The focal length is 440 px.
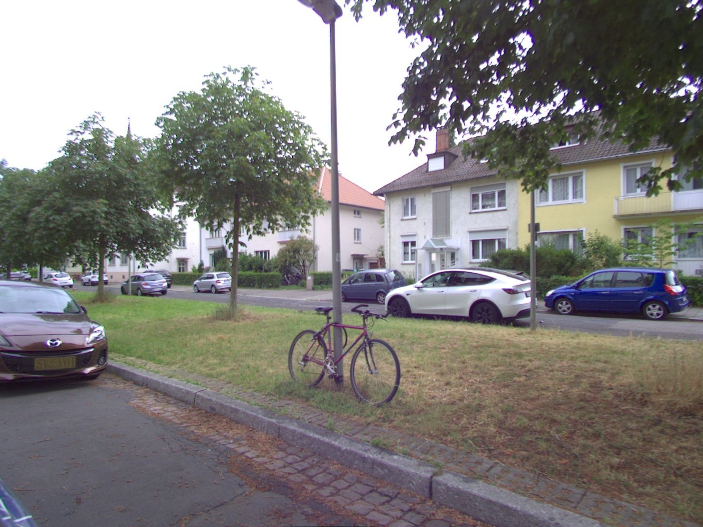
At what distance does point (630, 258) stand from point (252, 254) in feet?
94.6

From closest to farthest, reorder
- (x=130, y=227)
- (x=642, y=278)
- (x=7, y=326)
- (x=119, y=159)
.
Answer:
(x=7, y=326) → (x=642, y=278) → (x=119, y=159) → (x=130, y=227)

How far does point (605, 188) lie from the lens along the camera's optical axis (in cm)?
2218

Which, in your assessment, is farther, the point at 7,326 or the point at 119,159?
the point at 119,159

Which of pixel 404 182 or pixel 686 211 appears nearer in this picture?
pixel 686 211

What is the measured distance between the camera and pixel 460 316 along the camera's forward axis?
1143cm

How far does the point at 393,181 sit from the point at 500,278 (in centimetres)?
1971

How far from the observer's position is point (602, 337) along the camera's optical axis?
7548 mm

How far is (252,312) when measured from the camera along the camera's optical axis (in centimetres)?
1092

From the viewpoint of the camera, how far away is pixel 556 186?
24.3m

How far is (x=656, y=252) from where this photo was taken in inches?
823

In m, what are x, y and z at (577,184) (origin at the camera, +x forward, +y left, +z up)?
(23.63, -11.89, 4.05)

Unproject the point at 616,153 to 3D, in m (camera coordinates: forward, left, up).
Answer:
(21.83, -12.89, 5.20)

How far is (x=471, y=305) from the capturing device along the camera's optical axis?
1252 cm

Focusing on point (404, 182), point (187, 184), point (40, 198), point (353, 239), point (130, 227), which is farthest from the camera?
point (353, 239)

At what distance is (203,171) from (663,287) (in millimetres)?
14297

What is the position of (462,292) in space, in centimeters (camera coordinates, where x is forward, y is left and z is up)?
(1265, -315, -79)

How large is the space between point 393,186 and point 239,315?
21.3 metres

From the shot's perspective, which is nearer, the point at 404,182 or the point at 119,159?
the point at 119,159

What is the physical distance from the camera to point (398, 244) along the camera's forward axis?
1204 inches

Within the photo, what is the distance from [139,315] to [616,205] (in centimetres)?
2132

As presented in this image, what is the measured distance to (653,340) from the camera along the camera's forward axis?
23.2ft

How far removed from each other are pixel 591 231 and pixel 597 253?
115 cm
